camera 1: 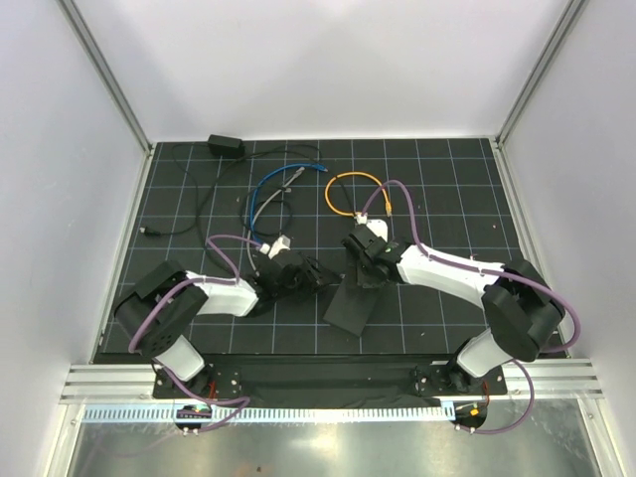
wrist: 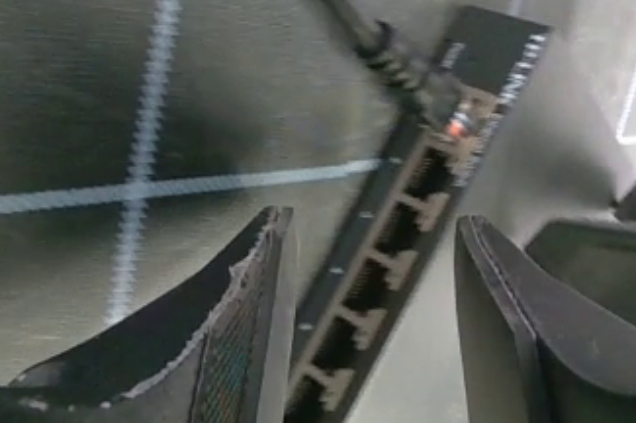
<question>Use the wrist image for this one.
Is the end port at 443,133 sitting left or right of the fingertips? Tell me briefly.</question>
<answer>right</answer>
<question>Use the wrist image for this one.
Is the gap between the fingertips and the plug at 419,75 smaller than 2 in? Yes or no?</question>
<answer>yes</answer>
